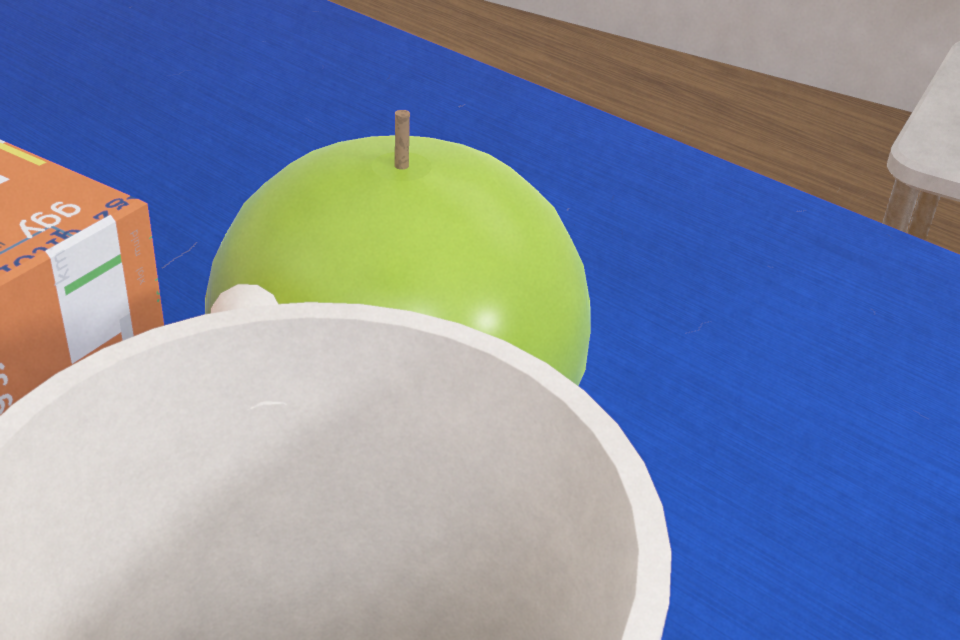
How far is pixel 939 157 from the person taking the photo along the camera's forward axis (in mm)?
1258

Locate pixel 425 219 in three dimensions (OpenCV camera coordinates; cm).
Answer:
(-0.9, -1.7, 19.2)

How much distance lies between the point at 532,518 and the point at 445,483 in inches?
0.54

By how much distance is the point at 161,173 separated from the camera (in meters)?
0.328

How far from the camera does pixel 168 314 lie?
0.904ft

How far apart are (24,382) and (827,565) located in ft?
0.489

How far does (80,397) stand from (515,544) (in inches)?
2.17

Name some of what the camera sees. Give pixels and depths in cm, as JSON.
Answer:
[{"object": "mug", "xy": [323, 488], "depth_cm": 15.2}]

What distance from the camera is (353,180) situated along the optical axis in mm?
199

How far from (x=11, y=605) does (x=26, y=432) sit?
0.019 meters

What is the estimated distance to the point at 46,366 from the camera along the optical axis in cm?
16.1

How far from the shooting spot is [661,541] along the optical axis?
0.110 m

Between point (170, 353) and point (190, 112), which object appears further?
point (190, 112)

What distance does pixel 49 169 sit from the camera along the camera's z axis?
0.171 meters

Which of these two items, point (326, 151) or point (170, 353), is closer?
point (170, 353)

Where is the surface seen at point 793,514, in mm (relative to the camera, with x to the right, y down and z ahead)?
(63, 39, 233)

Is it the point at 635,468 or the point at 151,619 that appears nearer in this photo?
the point at 635,468

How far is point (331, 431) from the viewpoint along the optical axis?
146 mm
